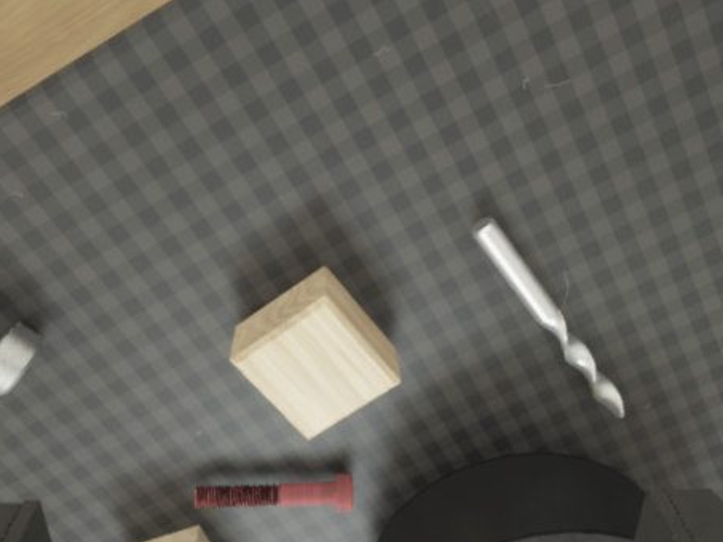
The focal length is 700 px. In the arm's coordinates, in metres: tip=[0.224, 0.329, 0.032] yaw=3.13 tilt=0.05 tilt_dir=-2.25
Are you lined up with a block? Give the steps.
Block: at (315, 354)
Where the gripper would land: (336, 344)
Offset right in the picture: about -0.004 m
Offset up in the picture: about -0.003 m
Picture right, in the arm's axes = (cos(yaw), sin(yaw)) = (cos(3.13), sin(3.13)) = (-1.000, 0.012)
Picture up, in the arm's axes = (-sin(yaw), cos(yaw)) = (-0.012, -1.000)
Move = offset right * picture right + offset up * picture up = -0.004 * (-1.000, 0.012) + (-0.003) * (-0.012, -1.000) = (0.004, 0.003) m
Target = tip + move = (0.224, 0.329) + (0.004, 0.003) = (0.228, 0.332) m
Distance to move = sqrt(0.004^2 + 0.003^2) = 0.005 m
Lined up (within 0.02 m)? 0.005 < 0.02, so yes
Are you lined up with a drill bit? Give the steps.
Drill bit: at (543, 308)
Where the gripper would land: (336, 344)
Offset right in the picture: about 0.049 m
Offset up in the picture: about 0.001 m
Picture right, in the arm's axes = (cos(yaw), sin(yaw)) = (cos(3.13), sin(3.13)) = (-1.000, 0.012)
Picture up, in the arm's axes = (-sin(yaw), cos(yaw)) = (-0.012, -1.000)
Move = offset right * picture right + offset up * picture up = 0.049 * (-1.000, 0.012) + 0.001 * (-0.012, -1.000) = (-0.049, 0.000) m
Target = tip + move = (0.224, 0.329) + (-0.049, 0.000) = (0.175, 0.329) m
Distance to move = sqrt((-0.049)^2 + 0.000^2) = 0.049 m
Lined up (within 0.02 m)? 0.049 >= 0.02, so no
